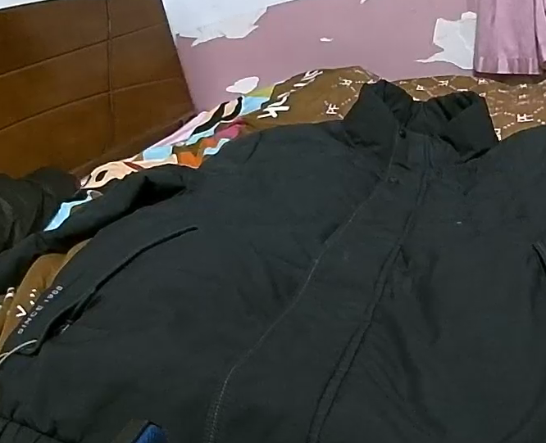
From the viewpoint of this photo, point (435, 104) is 0.73 m away.
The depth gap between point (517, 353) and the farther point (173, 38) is 1.45 m.
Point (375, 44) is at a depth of 1.42 m.
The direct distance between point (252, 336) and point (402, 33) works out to 1.29 m.
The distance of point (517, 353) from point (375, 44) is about 1.33 m.
